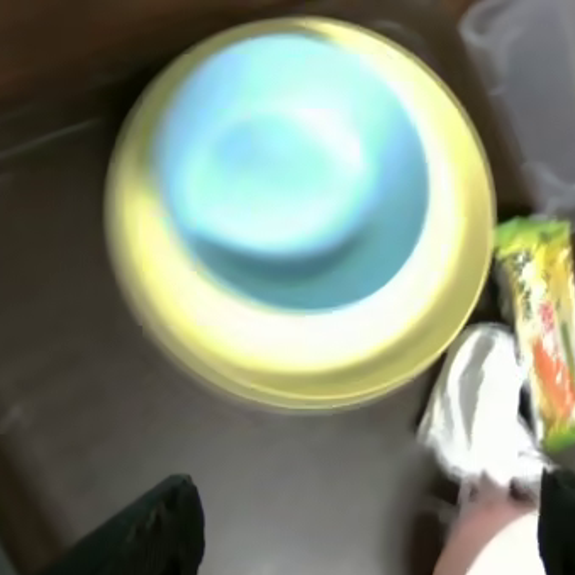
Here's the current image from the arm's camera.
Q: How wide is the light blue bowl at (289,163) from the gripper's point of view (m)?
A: 0.132m.
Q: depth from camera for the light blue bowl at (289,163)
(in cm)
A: 27.6cm.
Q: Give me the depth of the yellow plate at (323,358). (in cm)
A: 27.9cm.
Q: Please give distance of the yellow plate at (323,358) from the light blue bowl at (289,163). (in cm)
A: 9.9cm.
